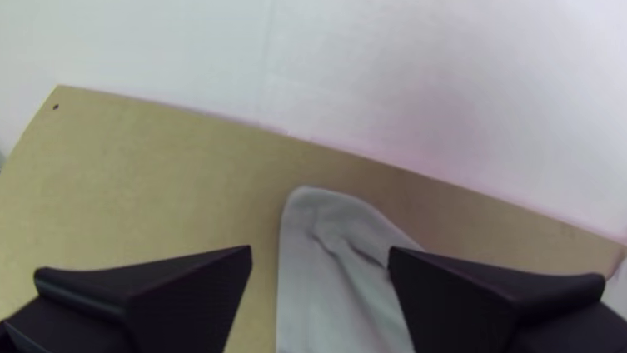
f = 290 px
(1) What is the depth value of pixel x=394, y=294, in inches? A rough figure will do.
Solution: approximately 7 inches
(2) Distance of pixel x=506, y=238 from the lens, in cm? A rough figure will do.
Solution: approximately 22 centimetres
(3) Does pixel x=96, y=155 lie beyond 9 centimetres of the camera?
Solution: yes
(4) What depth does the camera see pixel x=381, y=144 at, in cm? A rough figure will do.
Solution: approximately 22 centimetres
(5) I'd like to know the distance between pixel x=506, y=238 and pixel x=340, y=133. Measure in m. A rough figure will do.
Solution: approximately 0.18 metres
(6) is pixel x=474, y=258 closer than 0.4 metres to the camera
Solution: yes
